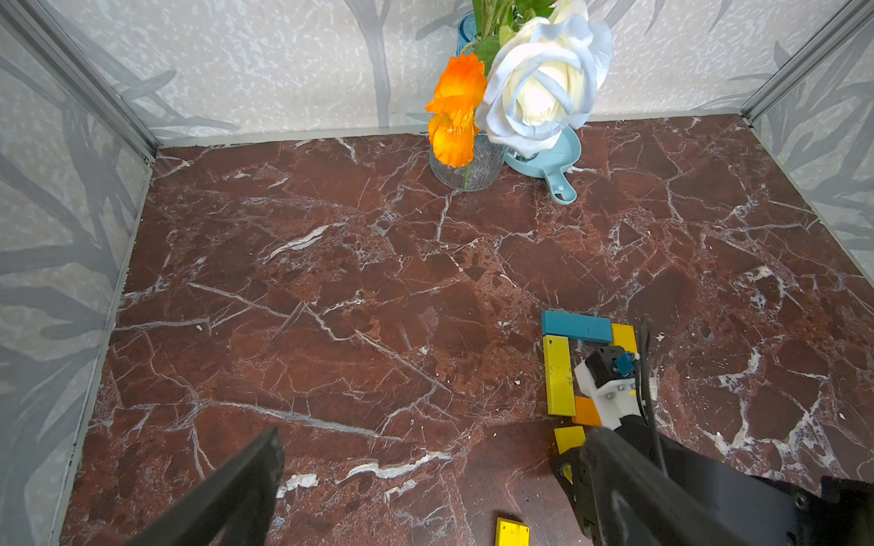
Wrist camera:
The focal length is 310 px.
Input: If the hand keeps moving straight where it points, how far until the fingertips are level with the teal blue block at pixel (576, 326)?
Output: About 27.0 cm.
Input: The teal blue block at pixel (576, 326) - right of the hand or not? Reply YES or NO.
Output: YES.
Input: Along the approach axis only, how far from the fingertips to the orange block at pixel (586, 412)?
Output: About 19.2 cm.
Input: the yellow side block at pixel (622, 336) less than 31 cm from the end effector fingertips
Reply YES or NO.
Output: NO.
